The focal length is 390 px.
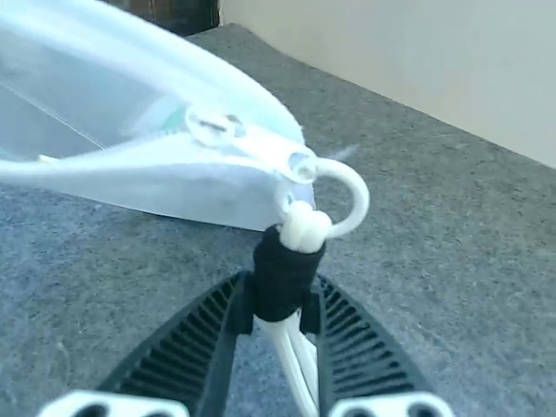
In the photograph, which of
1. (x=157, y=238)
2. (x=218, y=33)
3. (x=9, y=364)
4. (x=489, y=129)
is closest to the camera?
(x=9, y=364)

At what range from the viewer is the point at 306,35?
529mm

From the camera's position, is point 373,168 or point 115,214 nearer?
point 115,214

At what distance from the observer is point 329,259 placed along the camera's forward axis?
0.889ft

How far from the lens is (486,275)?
0.267 meters

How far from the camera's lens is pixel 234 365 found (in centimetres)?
21.1

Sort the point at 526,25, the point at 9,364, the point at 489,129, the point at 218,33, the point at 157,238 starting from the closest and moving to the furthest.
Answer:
the point at 9,364, the point at 157,238, the point at 526,25, the point at 489,129, the point at 218,33

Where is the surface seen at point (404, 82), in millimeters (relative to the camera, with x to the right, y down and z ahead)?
(132, -144, 450)

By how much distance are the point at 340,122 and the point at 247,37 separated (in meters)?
0.279

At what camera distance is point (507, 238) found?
29.6 cm

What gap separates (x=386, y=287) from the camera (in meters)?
0.255

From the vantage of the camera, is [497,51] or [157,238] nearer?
[157,238]

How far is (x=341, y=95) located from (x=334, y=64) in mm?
68

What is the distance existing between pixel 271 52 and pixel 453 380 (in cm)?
48.8

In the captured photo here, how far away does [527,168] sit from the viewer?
371 mm

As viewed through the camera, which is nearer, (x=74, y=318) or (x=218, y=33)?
(x=74, y=318)

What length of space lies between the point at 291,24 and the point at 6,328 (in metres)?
0.481

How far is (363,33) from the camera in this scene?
0.463 meters

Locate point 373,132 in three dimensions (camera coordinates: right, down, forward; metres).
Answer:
(0.088, -0.080, 0.408)

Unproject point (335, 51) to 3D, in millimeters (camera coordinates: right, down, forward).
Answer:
(60, -202, 504)

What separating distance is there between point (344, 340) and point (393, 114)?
1.270 ft

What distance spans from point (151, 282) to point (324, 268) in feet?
0.370

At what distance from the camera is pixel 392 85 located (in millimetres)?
463
